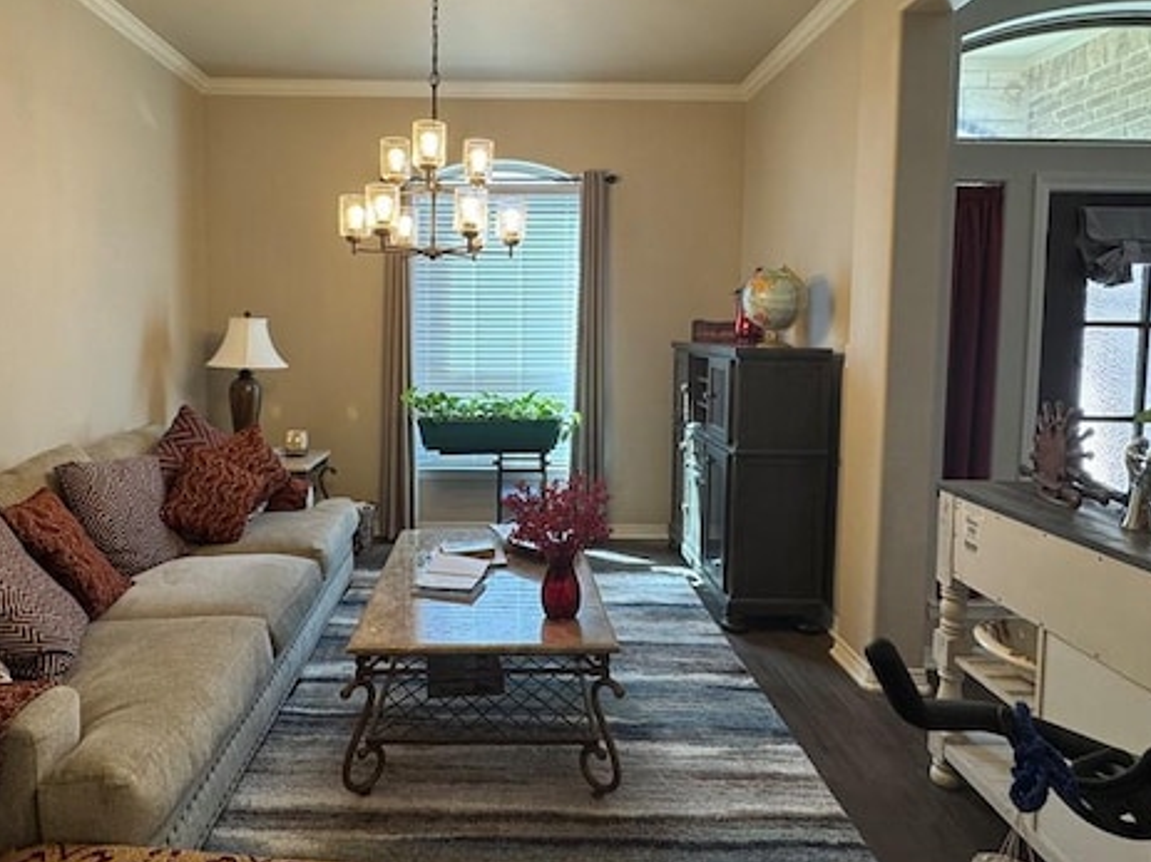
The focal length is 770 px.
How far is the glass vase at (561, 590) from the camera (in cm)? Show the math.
Opposite edges: (561, 548), (561, 622)
Physical span ≈ 24.5 cm
Span in the image = 622 - 548 = 74 px
Distance = focal length * physical span / span in the image = 770 * 24.5 / 74 = 254.9 cm
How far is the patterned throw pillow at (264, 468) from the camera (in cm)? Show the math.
Opposite edges: (237, 430), (282, 488)
Physical span ≈ 35.6 cm
Span in the image = sqrt((282 - 237)^2 + (488 - 430)^2) = 73 px
Distance = focal length * physical span / span in the image = 770 * 35.6 / 73 = 375.5 cm
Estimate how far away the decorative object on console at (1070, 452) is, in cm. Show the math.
Opposite edges: (1045, 401), (1101, 505)
Physical span ≈ 33.3 cm
Span in the image = sqrt((1101 - 1045)^2 + (505 - 401)^2) = 118 px
Distance = focal length * physical span / span in the image = 770 * 33.3 / 118 = 217.3 cm
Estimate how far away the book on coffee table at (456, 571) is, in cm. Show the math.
Opposite edges: (415, 570), (485, 581)
Physical span ≈ 26.4 cm
Span in the image = sqrt((485 - 415)^2 + (581 - 570)^2) = 71 px
Distance = focal length * physical span / span in the image = 770 * 26.4 / 71 = 286.3 cm
